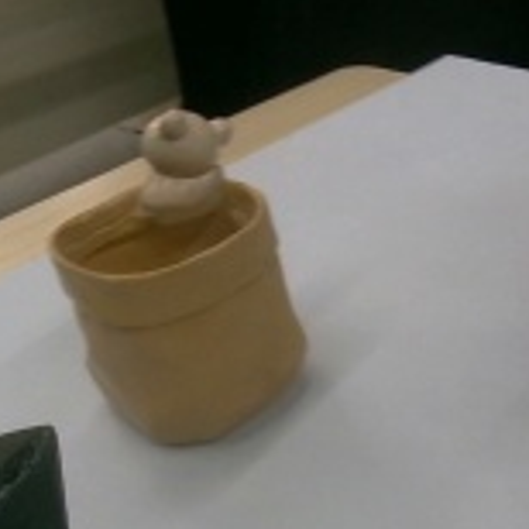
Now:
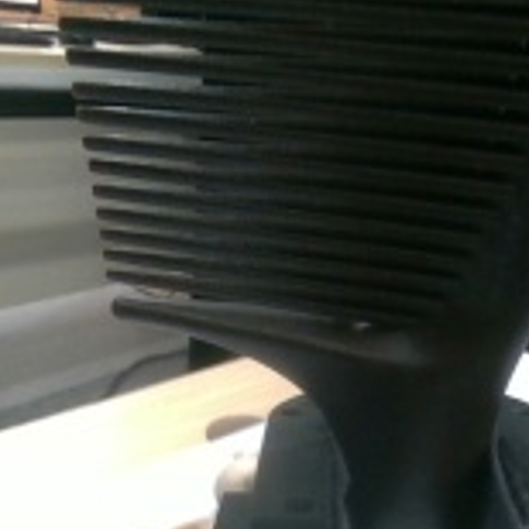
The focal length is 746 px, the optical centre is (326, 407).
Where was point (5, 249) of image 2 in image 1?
out of view
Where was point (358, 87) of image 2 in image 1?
moved
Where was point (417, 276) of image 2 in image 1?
moved
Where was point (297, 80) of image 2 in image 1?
moved
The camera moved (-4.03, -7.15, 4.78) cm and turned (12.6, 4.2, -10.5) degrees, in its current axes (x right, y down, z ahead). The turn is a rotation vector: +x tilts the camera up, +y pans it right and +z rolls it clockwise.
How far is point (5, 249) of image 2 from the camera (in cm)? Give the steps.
Same point in image 1: out of view, so can't triangulate
Estimated depth ≈ 144.2 cm
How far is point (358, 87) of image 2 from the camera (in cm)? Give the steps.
Same point in image 1: it moved, so can't triangulate
Estimated depth ≈ 6.8 cm
